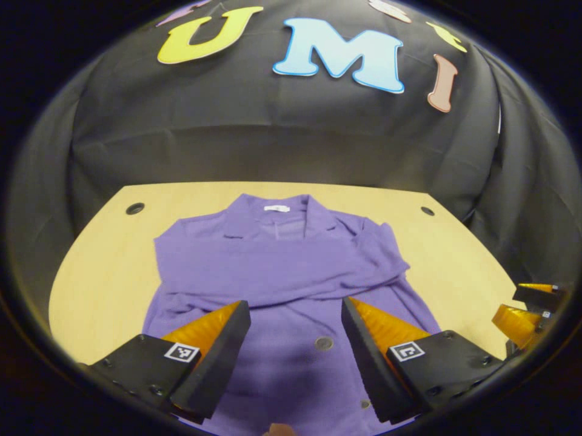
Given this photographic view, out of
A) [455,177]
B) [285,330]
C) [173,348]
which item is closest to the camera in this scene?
[173,348]

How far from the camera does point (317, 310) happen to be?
0.231m

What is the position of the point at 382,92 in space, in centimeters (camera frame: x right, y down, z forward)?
(27.8, -44.5, 43.1)

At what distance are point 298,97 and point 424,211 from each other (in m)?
0.568

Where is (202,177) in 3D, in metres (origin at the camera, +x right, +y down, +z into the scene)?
(-0.293, -0.153, 0.585)

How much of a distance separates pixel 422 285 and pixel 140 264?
527mm

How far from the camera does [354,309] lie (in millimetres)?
119

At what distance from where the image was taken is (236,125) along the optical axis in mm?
496

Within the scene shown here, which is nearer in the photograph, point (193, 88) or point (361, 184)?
point (193, 88)

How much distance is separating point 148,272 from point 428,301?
0.497 metres

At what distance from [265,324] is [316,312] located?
0.069m

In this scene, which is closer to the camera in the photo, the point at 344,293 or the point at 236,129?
the point at 344,293

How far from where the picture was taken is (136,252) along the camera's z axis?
0.291 meters

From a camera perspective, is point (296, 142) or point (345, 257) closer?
point (345, 257)

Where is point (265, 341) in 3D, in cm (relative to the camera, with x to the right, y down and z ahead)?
(-3.3, 17.2, 19.1)

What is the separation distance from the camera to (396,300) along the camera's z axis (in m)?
0.247

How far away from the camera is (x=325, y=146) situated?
554 mm

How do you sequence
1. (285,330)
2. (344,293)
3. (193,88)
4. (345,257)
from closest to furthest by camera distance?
(285,330)
(344,293)
(345,257)
(193,88)

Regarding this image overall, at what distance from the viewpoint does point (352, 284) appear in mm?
255

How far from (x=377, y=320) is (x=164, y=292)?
0.261 meters

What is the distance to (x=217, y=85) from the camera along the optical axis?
16.36 inches

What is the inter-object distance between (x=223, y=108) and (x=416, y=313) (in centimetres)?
70.8

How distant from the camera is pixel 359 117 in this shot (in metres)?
0.494
